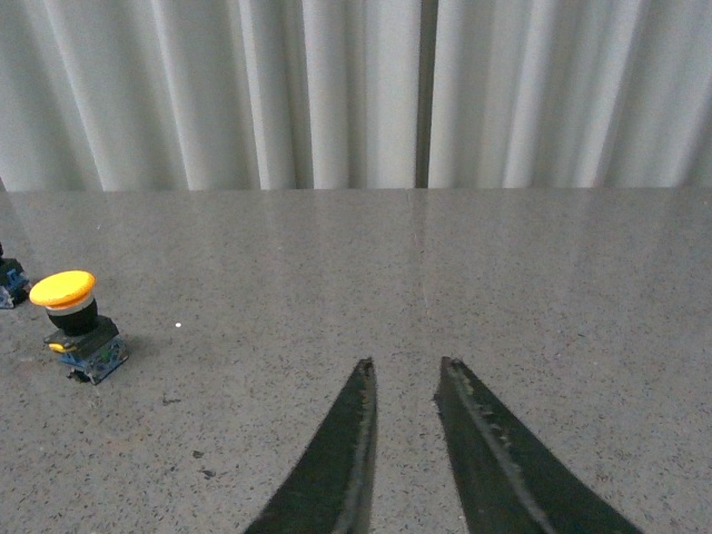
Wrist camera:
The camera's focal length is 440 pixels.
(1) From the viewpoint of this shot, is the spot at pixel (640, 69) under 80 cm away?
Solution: yes
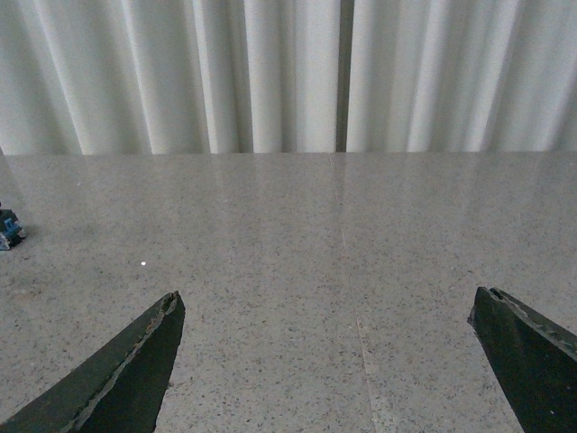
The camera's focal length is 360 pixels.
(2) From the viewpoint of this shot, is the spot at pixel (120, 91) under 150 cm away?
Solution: yes
